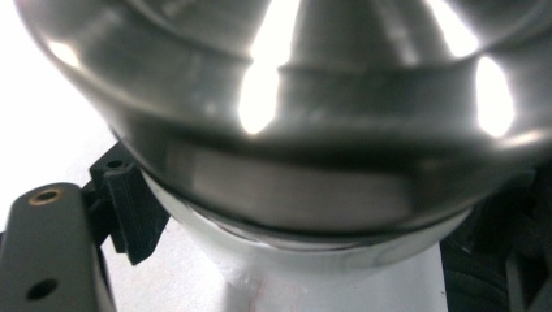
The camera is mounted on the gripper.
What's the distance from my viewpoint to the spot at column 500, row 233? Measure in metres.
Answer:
0.076 metres
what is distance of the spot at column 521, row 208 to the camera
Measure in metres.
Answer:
0.070 metres
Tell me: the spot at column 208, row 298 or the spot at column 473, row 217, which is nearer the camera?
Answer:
The spot at column 473, row 217
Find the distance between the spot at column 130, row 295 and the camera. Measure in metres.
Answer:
0.147 metres
